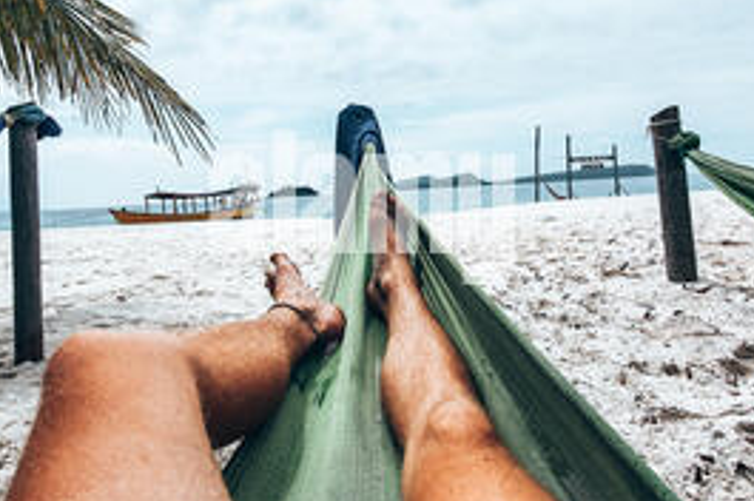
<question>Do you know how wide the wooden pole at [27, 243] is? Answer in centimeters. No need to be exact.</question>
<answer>about 15 centimetres</answer>
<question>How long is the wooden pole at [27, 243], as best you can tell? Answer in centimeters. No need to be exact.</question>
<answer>about 138 centimetres</answer>
